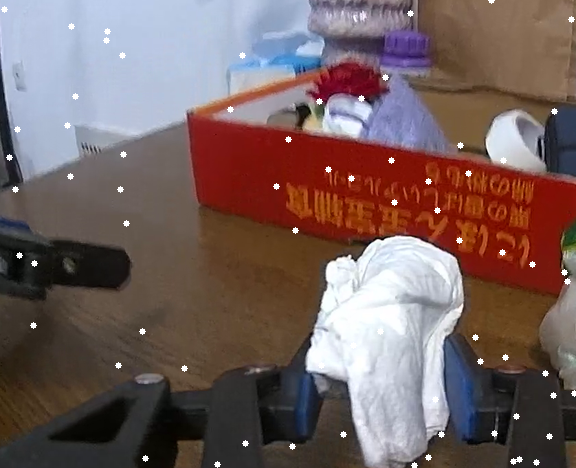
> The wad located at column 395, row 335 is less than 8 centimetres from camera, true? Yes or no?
No
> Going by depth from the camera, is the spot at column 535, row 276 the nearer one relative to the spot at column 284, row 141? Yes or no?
Yes
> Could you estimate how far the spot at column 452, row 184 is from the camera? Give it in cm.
25.4
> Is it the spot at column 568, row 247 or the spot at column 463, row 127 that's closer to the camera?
spot at column 568, row 247
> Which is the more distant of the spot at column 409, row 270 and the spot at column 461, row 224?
spot at column 461, row 224
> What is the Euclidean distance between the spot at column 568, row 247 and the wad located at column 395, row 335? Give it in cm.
16.5
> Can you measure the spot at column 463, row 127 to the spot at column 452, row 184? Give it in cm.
23.4
